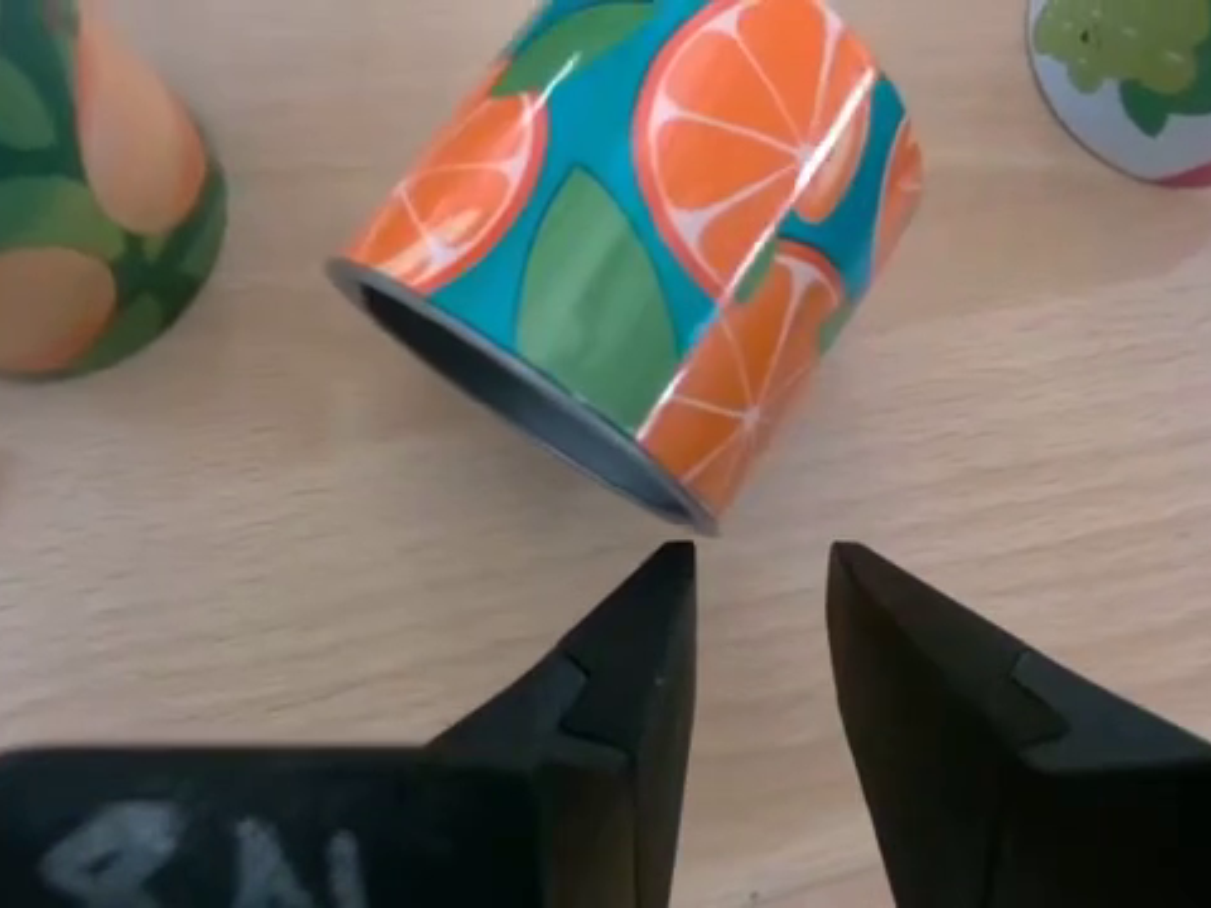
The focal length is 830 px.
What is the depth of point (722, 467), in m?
0.10
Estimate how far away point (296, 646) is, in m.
0.14
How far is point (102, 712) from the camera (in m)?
0.14
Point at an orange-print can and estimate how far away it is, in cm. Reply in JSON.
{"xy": [624, 248], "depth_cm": 9.0}
